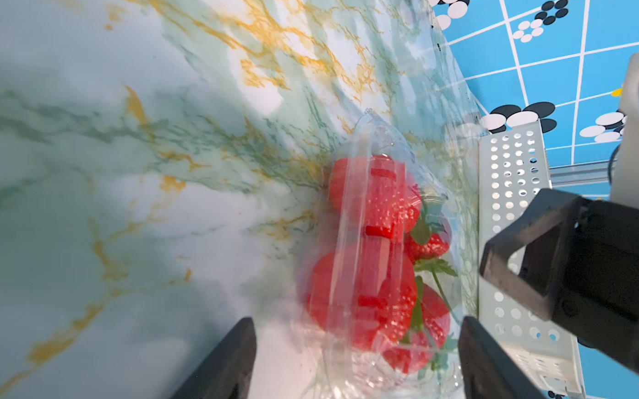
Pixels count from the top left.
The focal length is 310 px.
Prompt: Please tell me the depth of point (159, 48) as seen from the camera.
Response: 93 millimetres

Prompt: Find the distance between point (130, 393) and the camera.
Response: 86 millimetres

Prompt: From where this photo was taken, how far away is point (308, 352)?
Response: 134 millimetres

Prompt: between point (519, 152) and point (230, 353) which is further from camera
Response: point (519, 152)

Prompt: Order point (401, 340) and point (328, 51) by distance to the camera: which is closest?
Response: point (401, 340)

Prompt: How far do you reckon point (328, 51) is from point (401, 340)?
Response: 134 millimetres

Prompt: What is the distance between point (308, 352) and point (519, 152), measured point to point?
Response: 398 millimetres

